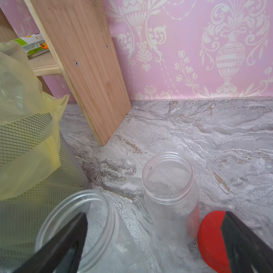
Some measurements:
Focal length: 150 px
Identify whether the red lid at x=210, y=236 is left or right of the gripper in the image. Right, no doubt.
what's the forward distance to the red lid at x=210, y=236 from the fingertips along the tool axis Something like 2.7 in.
